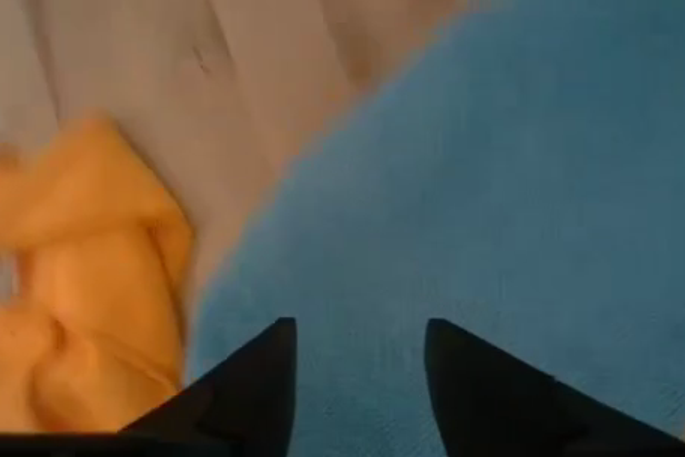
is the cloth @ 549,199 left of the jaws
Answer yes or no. No.
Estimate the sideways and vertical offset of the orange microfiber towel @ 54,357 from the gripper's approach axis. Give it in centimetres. Left 11.6 cm, then down 4.3 cm.
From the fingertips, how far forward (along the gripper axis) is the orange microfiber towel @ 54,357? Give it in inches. 2.6 in.
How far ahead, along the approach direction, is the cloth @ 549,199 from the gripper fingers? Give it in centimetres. 6.5 cm.
